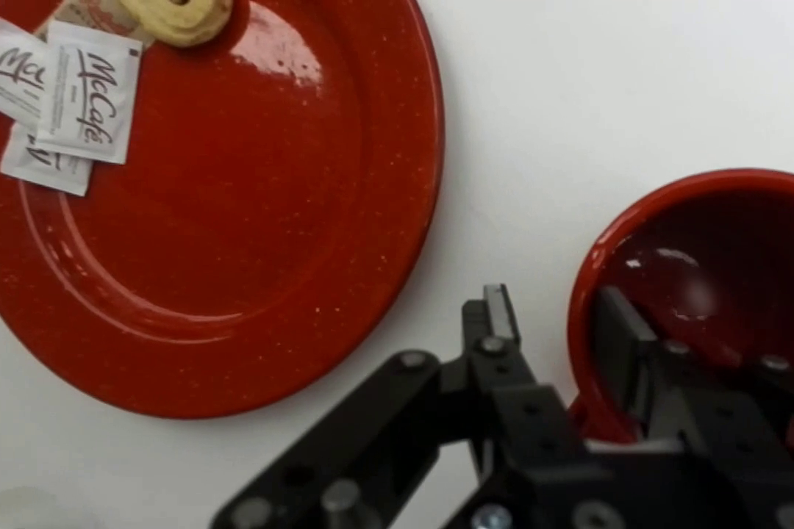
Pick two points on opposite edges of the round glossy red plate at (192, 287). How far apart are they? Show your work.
Actual span ≈ 18.1 cm
Opposite edges: (210, 43), (210, 416)
Apparent span = 416 - 43 = 373 px
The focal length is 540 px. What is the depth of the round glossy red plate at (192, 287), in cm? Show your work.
Distance from the camera = focal length × actual span / apparent span = 540 × 18.1 / 373 = 26.2 cm
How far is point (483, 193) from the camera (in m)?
0.250
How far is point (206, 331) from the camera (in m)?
0.264
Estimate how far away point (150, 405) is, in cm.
26.3
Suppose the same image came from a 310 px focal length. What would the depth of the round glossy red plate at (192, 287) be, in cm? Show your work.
Distance from the camera = focal length × actual span / apparent span = 310 × 18.1 / 373 = 15.0 cm
